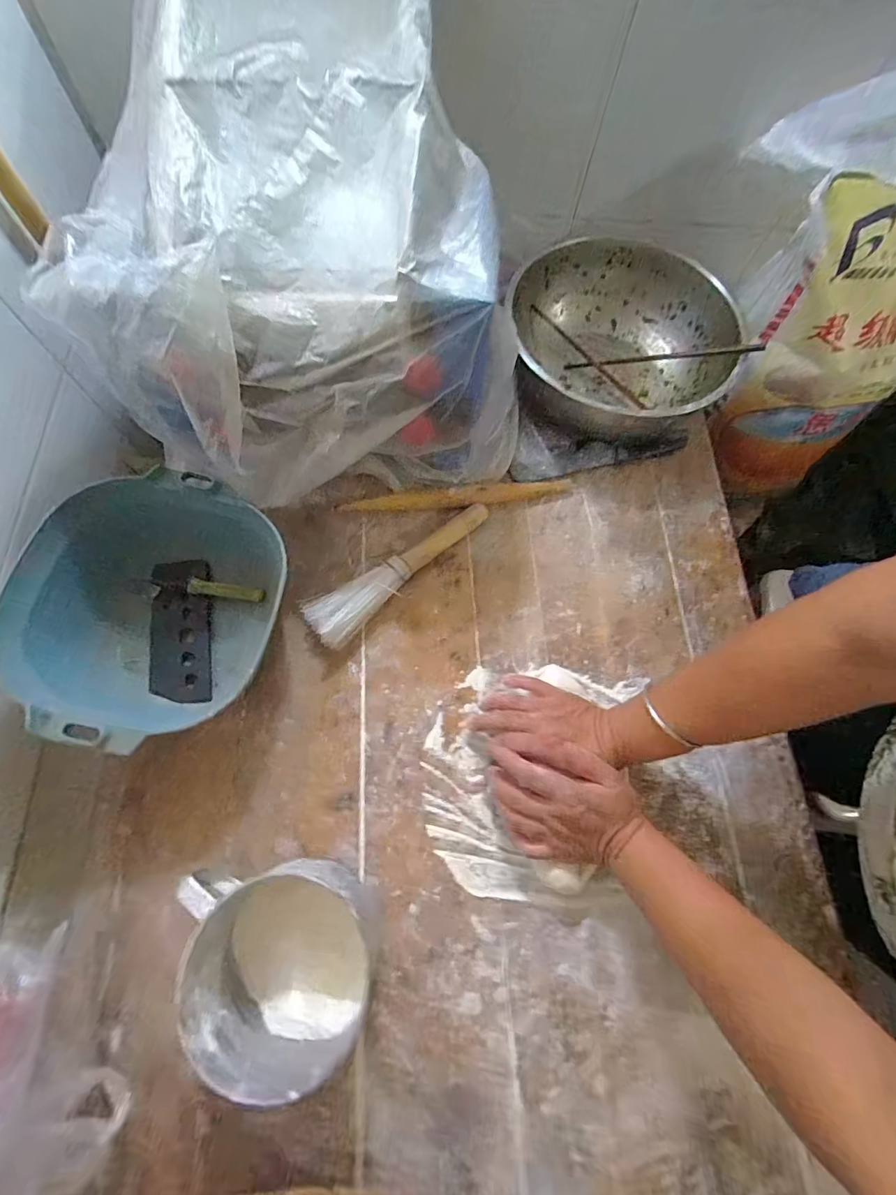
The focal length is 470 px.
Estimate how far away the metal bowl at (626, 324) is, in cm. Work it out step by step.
Opposite edges: (515, 335), (743, 335)
Real size ≈ 31.0 cm
Apparent size = 743 - 515 = 228 px
Distance from the camera = focal length · real size / apparent size = 470 · 31.0 / 228 = 63.9 cm
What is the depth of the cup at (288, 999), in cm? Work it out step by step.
Opposite edges: (283, 864), (281, 1106)
Real size ≈ 20.7 cm
Apparent size = √((283 - 281)² + (1106 - 864)²) = 242 px
Distance from the camera = focal length · real size / apparent size = 470 · 20.7 / 242 = 40.2 cm
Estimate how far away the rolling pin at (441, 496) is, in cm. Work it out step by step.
Opposite edges: (338, 508), (572, 487)
Real size ≈ 29.6 cm
Apparent size = √((572 - 338)² + (508 - 487)²) = 235 px
Distance from the camera = focal length · real size / apparent size = 470 · 29.6 / 235 = 59.2 cm
